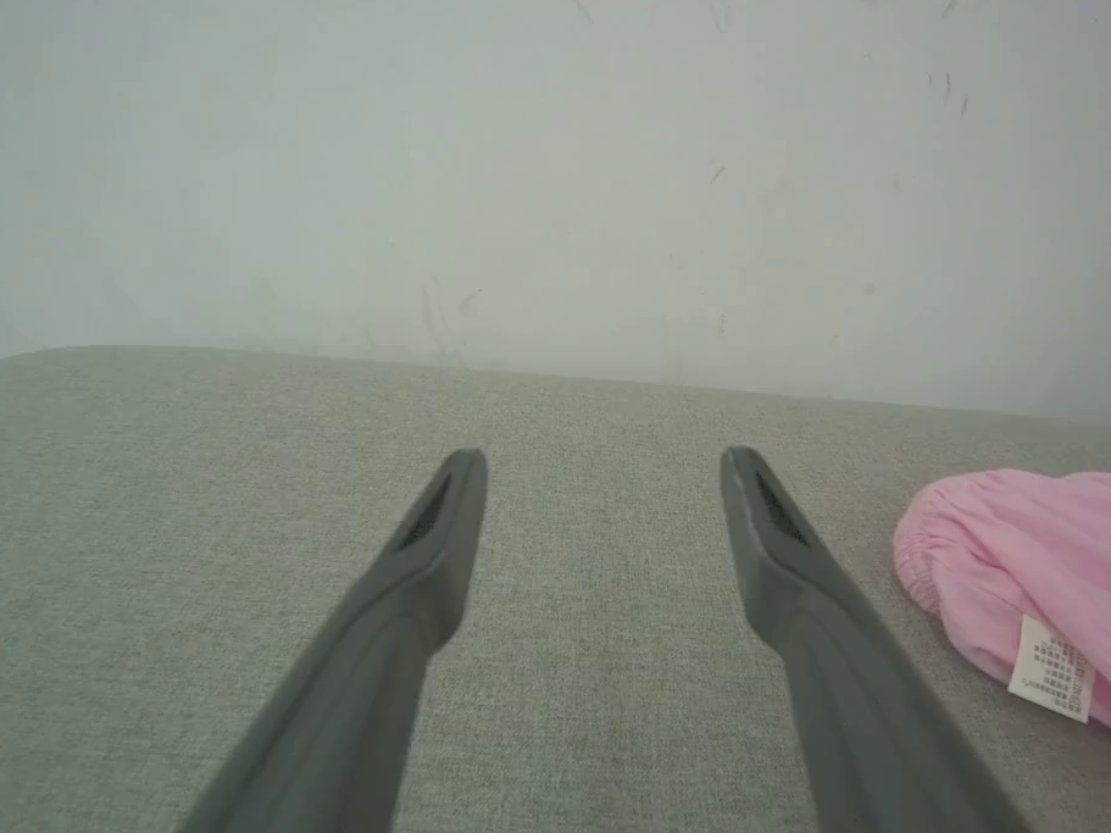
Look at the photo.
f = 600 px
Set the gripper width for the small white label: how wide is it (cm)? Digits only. 2.7
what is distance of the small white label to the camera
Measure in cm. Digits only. 19.4
